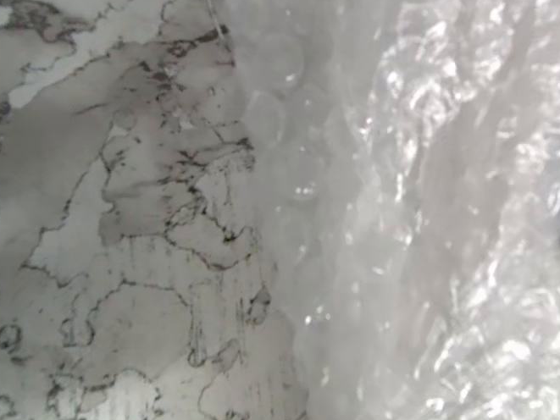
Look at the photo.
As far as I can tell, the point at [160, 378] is 14.4 cm from the camera.
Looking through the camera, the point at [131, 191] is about 13.7 cm away.
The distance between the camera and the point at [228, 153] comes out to 14.5 cm.
